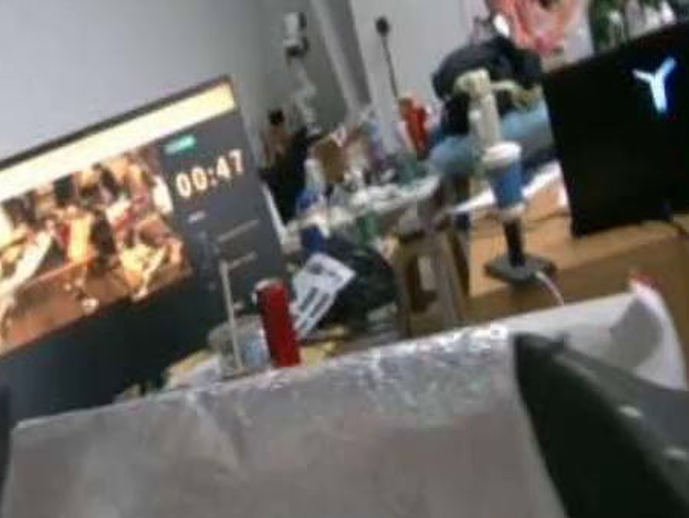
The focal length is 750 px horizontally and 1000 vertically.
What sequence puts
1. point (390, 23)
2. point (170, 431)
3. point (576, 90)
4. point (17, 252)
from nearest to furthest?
1. point (170, 431)
2. point (17, 252)
3. point (576, 90)
4. point (390, 23)

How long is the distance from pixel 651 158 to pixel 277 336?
70.7cm

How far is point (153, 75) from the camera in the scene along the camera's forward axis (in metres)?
4.59

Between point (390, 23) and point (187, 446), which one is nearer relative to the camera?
point (187, 446)

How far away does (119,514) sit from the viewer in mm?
379

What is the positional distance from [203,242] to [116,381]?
0.26 metres

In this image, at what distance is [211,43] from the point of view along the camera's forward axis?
537.9 cm

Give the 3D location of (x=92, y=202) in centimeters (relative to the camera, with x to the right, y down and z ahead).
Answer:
(-45.7, -7.9, 130.8)

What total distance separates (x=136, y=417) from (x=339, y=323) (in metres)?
1.27

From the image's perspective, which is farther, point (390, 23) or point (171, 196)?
point (390, 23)

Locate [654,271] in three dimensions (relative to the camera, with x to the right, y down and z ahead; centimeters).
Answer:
(52.3, 2.0, 141.8)

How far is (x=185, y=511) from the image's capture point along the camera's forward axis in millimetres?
373

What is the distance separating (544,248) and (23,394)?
40.43 inches

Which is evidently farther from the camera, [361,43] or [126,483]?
[361,43]

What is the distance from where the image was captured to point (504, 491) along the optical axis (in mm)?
325

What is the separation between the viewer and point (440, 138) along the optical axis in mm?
2709

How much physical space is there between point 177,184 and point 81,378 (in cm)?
32.6

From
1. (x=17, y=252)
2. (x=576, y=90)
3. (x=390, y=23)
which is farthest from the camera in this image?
(x=390, y=23)

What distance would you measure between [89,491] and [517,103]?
239.8cm

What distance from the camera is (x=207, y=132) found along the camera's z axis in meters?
1.42

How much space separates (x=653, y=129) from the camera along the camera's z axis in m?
1.46

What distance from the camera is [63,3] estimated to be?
3.89 m

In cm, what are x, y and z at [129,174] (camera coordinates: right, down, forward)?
(-39.6, -11.8, 134.1)
